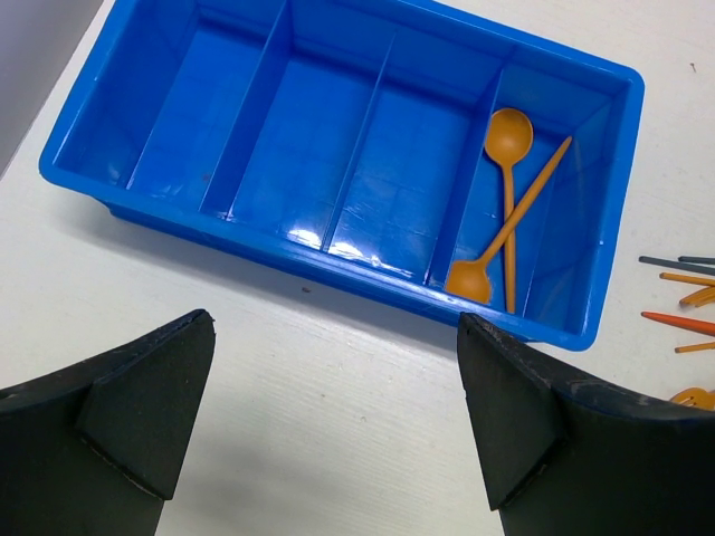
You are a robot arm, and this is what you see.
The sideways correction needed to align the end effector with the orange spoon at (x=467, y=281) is 0.092 m right.
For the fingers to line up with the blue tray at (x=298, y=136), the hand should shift 0.037 m left.
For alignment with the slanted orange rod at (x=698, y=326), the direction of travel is right.
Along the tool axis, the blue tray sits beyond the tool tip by 0.227 m.
